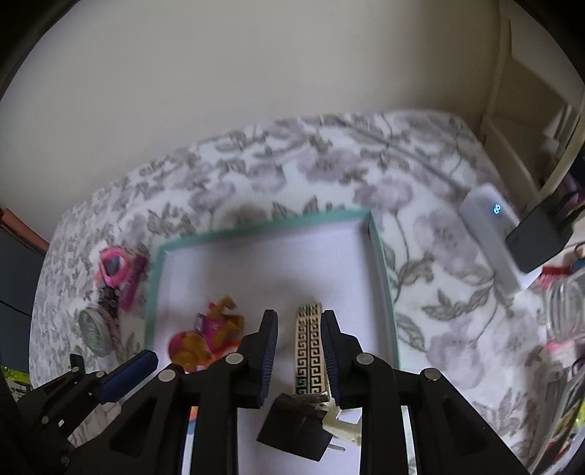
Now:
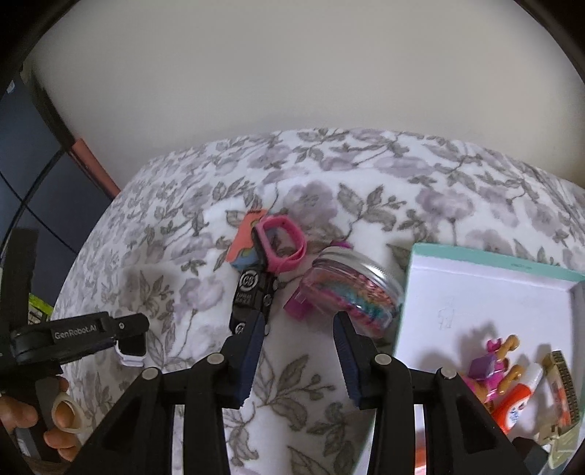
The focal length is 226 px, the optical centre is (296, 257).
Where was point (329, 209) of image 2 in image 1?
[141, 233]
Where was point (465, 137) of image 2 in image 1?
[260, 119]
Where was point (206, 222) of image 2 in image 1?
[91, 263]
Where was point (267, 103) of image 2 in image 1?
[117, 152]
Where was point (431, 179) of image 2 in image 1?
[206, 179]
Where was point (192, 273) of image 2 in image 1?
[88, 300]
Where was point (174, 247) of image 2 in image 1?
[79, 286]
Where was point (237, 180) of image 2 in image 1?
[105, 224]
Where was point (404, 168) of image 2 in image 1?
[193, 176]
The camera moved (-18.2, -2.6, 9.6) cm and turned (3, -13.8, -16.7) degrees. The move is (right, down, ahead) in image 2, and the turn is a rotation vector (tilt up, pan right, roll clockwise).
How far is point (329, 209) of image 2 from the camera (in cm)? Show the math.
Match in image 1: (141, 233)
Lens distortion: too large to triangulate
Depth by eye ≈ 24.2 cm
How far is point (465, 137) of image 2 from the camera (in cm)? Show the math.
Match in image 1: (260, 119)
Lens distortion: too large to triangulate
Depth by eye ≈ 24.2 cm
